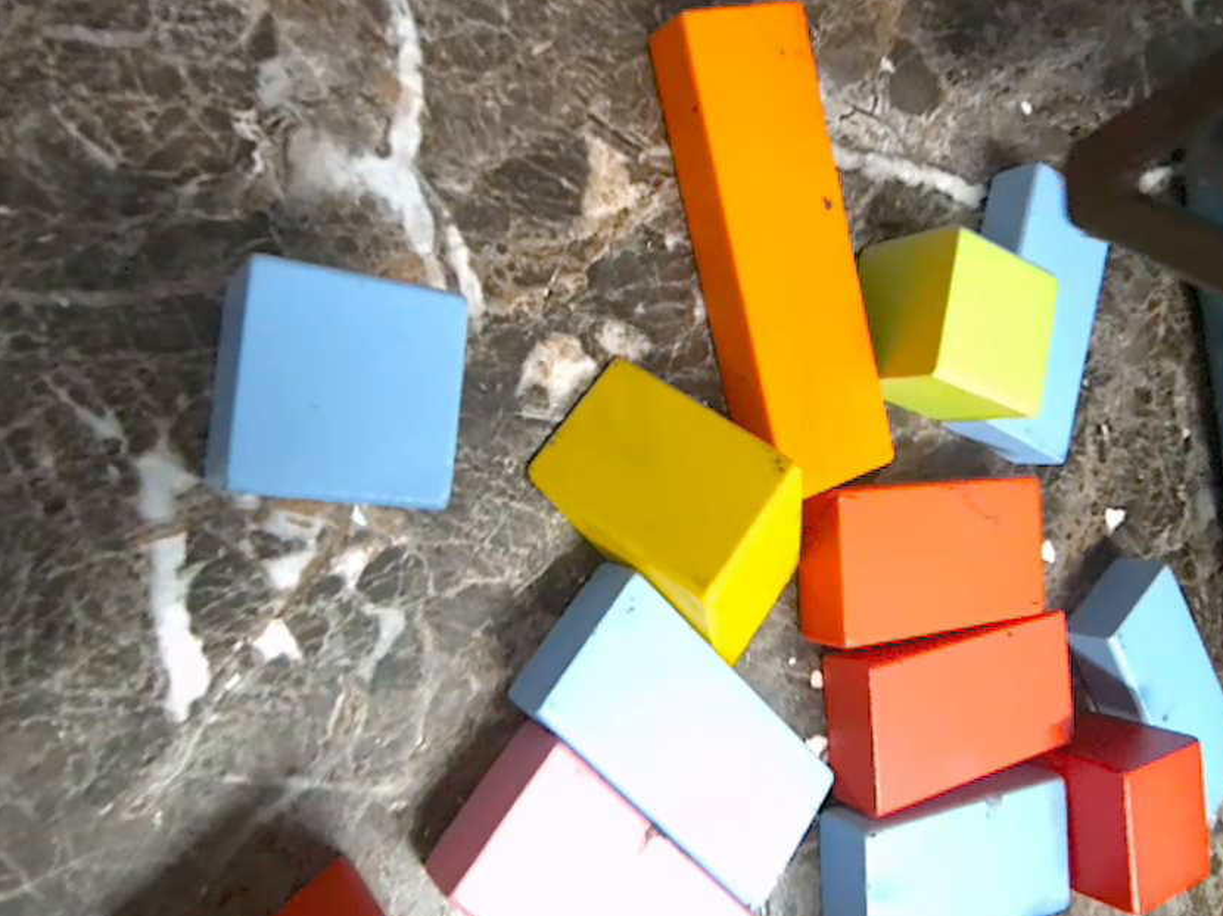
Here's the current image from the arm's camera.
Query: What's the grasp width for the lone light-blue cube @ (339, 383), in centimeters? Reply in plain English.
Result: For the lone light-blue cube @ (339, 383), the width is 3.2 cm.
